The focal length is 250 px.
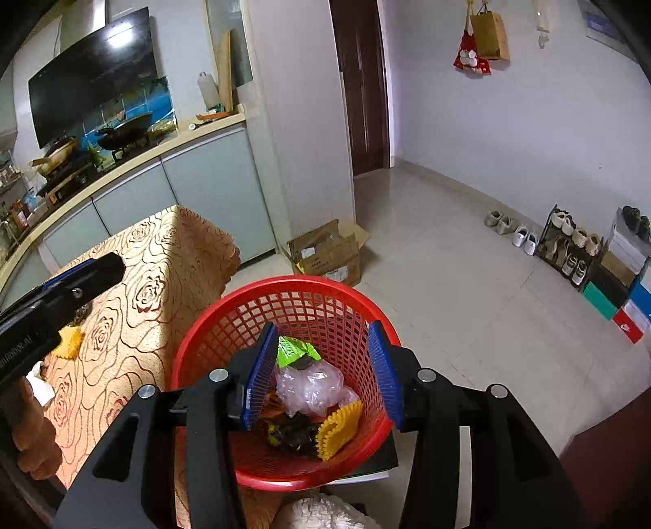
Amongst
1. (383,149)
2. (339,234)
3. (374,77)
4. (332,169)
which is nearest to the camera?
(332,169)

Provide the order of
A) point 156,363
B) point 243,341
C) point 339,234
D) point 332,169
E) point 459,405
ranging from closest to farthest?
point 459,405, point 156,363, point 243,341, point 332,169, point 339,234

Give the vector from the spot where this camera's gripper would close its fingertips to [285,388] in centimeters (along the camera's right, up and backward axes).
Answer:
(-4.4, -10.1, -13.0)

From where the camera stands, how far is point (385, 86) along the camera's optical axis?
5.461 feet

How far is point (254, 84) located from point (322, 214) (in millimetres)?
600

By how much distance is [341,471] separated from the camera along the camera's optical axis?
12.3 centimetres

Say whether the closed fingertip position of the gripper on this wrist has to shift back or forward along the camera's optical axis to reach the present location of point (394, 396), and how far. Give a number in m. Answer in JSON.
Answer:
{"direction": "back", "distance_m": 0.056}

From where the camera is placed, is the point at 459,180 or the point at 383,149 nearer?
the point at 459,180

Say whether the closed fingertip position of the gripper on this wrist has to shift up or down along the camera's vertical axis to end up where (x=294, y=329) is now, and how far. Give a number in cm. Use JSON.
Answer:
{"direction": "down", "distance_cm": 3.9}

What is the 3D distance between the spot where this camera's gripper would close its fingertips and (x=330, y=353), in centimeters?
18.7

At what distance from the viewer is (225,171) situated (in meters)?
0.977

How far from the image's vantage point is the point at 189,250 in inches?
17.69

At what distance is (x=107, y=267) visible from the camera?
98 millimetres

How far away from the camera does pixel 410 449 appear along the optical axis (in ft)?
1.920

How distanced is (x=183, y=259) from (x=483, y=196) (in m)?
1.892

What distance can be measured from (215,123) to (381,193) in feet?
4.282

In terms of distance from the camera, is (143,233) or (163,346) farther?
(143,233)

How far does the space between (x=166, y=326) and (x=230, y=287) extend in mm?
1060

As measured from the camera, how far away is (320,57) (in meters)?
0.642

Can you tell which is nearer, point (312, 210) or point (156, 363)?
point (156, 363)

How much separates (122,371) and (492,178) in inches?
78.54

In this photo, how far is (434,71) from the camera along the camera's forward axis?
50.29 inches

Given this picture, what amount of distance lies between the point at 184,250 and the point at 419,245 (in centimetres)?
119.8

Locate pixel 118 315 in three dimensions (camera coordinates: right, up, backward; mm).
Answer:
(-271, -64, -245)

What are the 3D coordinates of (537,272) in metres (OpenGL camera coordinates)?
(1.197, -0.026, -1.023)

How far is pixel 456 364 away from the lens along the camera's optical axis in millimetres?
798

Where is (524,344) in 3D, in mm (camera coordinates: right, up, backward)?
(850, -328, -769)
